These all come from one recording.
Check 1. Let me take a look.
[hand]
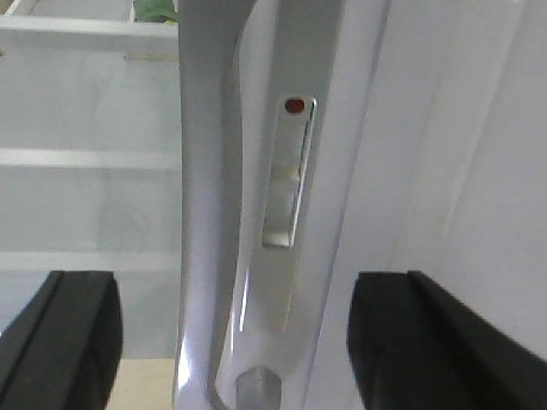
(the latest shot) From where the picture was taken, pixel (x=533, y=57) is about 0.269m away.
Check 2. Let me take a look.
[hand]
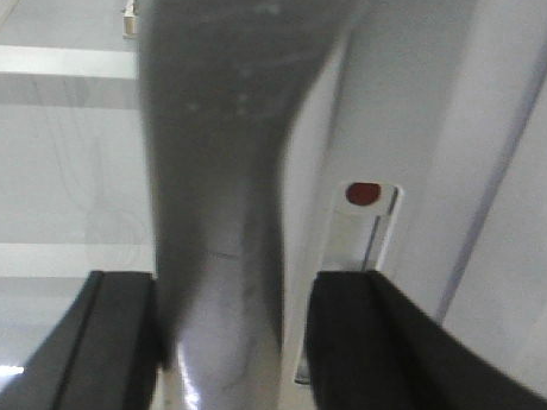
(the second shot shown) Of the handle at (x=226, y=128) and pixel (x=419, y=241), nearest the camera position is the handle at (x=226, y=128).
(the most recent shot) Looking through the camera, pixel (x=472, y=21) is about 0.142m away.
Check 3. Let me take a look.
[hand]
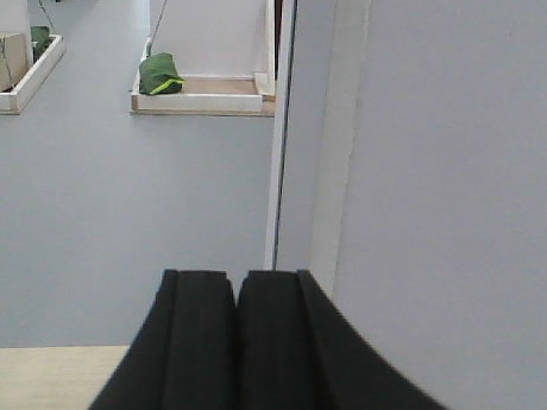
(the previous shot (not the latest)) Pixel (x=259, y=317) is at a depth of 0.089m.
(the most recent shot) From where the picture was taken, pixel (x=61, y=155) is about 2.234m away.
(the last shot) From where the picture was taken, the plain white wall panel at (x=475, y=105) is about 0.529m away.
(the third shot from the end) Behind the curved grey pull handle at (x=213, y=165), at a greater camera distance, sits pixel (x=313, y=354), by 0.146m.
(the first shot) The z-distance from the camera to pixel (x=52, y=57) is 0.262m.
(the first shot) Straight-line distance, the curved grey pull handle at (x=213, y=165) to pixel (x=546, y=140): 0.171m.
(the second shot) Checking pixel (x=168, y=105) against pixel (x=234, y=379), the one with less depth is pixel (x=168, y=105).
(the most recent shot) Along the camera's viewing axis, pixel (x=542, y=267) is 0.625m out.
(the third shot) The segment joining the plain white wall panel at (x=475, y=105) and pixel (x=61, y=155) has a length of 1.975m.
